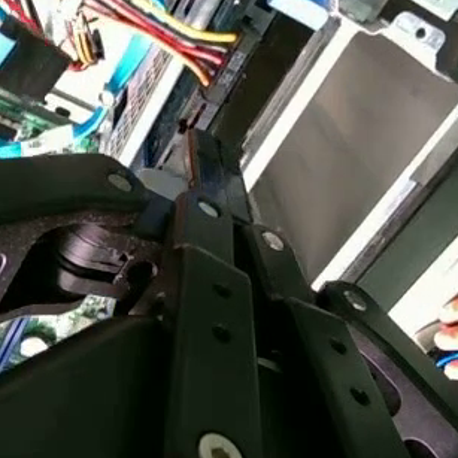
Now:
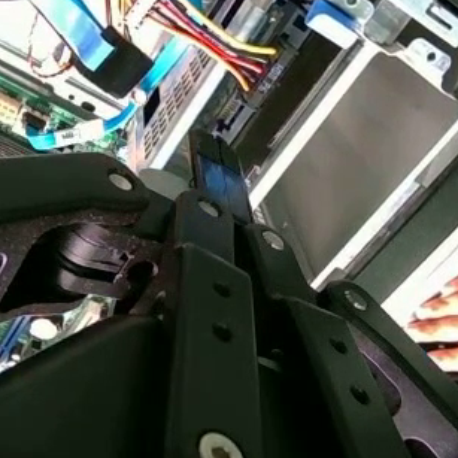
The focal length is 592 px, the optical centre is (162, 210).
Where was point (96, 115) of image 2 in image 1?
[70, 120]
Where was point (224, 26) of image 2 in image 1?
[185, 14]
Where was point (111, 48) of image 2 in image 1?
[11, 43]
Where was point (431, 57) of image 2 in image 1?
[421, 33]
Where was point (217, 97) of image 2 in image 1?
[177, 95]
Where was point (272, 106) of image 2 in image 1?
[240, 101]
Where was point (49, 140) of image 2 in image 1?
[16, 150]
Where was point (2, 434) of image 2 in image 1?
on the gripper
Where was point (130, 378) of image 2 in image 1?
on the gripper
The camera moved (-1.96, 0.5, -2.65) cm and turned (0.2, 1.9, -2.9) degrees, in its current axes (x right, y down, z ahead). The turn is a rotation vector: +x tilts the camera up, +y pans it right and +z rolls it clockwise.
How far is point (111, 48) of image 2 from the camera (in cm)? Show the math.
Match in image 1: (11, 43)
Lens distortion: small
Without the rotation = (11, 43) rotated by (-0.2, -1.9, 2.9) degrees = (-1, 36)
Disparity in x = -1 − 111 = -112 px
Pixels from centre = -1 − 162 = -163 px
Depth = (focal length × move right − pixels from centre × move ahead) / disparity = (592 × (-1.96) − (-163) × (-2.65)) / (-112) = (-1160.32 − 431.95) / (-112) = -1592.27 / (-112) = 14.2 cm
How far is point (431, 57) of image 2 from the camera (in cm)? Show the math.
Match in image 1: (421, 33)
Lens distortion: small
Without the rotation = (421, 33) rotated by (-0.2, -1.9, 2.9) degrees = (406, 50)
Disparity in x = 406 − 431 = -25 px
Pixels from centre = 406 − 162 = 244 px
Depth = (focal length × move right − pixels from centre × move ahead) / disparity = (592 × (-1.96) − 244 × (-2.65)) / (-25) = (-1160.32 − (-646.6)) / (-25) = -513.72 / (-25) = 20.5 cm
